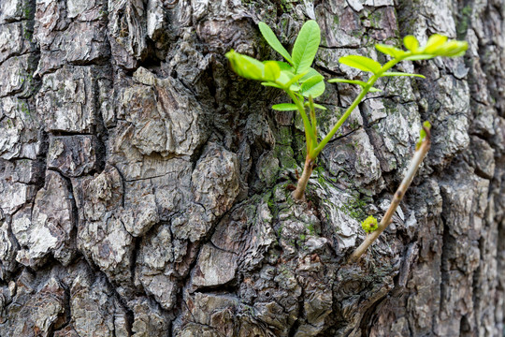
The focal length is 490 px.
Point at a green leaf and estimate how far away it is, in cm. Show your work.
Position in the image: (306, 46)
Edge pixels: (298, 73), (313, 21)
Size in pixels = sqrt((313 - 298)^2 + (73 - 21)^2) = 54 px
Real size ≈ 2.7 cm
Depth = focal length * real size / size in pixels = 490 * 2.7 / 54 = 24.5 cm
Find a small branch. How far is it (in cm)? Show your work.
Position in the image: (396, 197)
Edge pixels: (355, 261), (430, 135)
Size in pixels = sqrt((430 - 355)^2 + (261 - 135)^2) = 147 px
Real size ≈ 6.7 cm
Depth = focal length * real size / size in pixels = 490 * 6.7 / 147 = 22.3 cm
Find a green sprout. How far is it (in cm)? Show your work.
Position in the image: (314, 81)
Edge pixels: (238, 74), (466, 46)
Size in pixels = sqrt((466 - 238)^2 + (74 - 46)^2) = 230 px
Real size ≈ 10.9 cm
Depth = focal length * real size / size in pixels = 490 * 10.9 / 230 = 23.2 cm
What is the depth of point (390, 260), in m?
0.280
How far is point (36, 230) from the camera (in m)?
0.279
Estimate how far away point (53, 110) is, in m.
0.281
